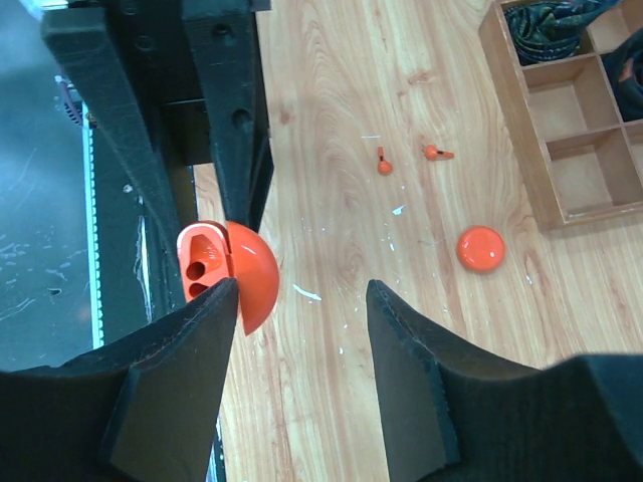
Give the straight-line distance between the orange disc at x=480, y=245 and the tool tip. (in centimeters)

About 31.7 centimeters

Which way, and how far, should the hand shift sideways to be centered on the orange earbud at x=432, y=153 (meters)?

Right by 0.136 meters

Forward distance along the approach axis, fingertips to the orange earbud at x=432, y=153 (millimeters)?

About 279 millimeters

